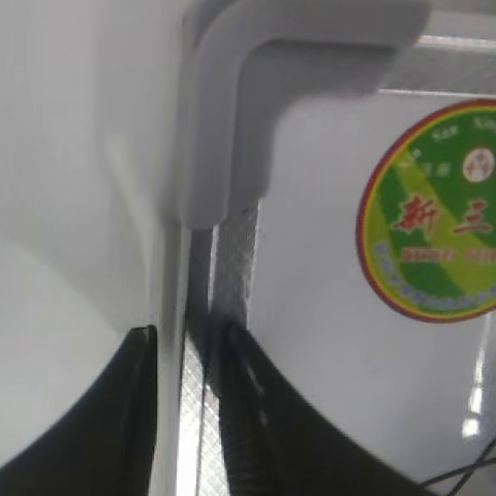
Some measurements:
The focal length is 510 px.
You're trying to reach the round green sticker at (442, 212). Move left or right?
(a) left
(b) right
(b) right
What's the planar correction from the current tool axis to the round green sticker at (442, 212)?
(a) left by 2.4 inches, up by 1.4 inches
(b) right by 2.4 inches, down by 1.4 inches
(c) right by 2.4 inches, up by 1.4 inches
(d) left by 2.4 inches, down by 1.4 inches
(c) right by 2.4 inches, up by 1.4 inches
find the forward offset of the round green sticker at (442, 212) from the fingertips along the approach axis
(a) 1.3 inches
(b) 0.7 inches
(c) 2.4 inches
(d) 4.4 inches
(b) 0.7 inches
